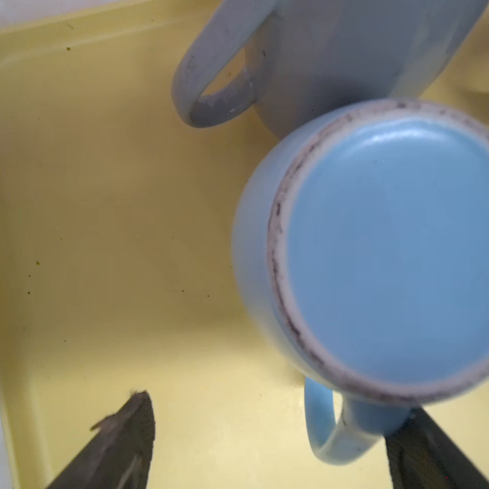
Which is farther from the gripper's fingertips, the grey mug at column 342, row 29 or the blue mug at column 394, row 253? grey mug
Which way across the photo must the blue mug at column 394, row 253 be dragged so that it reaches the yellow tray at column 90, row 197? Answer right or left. left
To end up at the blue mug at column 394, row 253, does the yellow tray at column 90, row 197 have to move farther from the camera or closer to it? closer
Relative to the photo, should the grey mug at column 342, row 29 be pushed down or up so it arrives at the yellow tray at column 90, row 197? down
